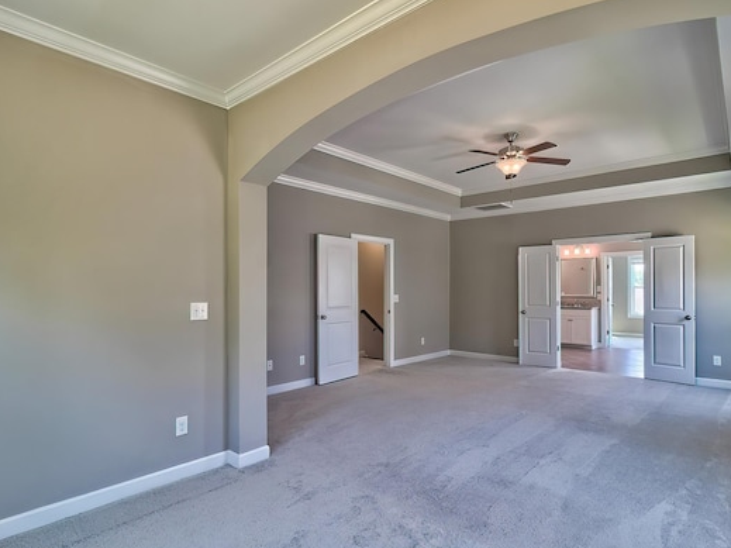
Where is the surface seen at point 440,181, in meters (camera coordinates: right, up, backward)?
(1.11, 1.37, -6.32)

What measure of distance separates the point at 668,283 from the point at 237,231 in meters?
5.56

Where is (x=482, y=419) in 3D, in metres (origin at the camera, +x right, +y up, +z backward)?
(1.14, -1.41, -4.13)

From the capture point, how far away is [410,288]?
23.7ft

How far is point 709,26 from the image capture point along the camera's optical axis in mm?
2486

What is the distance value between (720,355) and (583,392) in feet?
6.22

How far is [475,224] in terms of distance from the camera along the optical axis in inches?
304

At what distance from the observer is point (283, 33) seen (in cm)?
244

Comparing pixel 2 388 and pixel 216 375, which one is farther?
pixel 216 375

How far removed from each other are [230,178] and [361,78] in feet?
4.41

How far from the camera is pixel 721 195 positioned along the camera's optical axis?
5295mm

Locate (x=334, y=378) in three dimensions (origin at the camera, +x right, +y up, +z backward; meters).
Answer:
(-0.41, -1.40, -5.81)

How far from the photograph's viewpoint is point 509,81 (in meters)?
3.22

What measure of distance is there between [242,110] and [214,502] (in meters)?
2.59

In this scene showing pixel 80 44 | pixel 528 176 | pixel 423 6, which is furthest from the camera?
pixel 528 176

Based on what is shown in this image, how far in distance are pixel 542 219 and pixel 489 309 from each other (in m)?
1.79

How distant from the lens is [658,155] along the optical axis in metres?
5.05

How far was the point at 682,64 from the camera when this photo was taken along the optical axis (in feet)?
9.68

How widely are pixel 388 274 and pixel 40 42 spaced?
16.6ft

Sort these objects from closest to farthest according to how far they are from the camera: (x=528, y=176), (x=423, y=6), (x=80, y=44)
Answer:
(x=423, y=6) < (x=80, y=44) < (x=528, y=176)

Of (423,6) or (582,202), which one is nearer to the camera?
(423,6)

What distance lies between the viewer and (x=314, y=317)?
5.71 meters

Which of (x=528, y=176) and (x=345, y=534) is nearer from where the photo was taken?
(x=345, y=534)
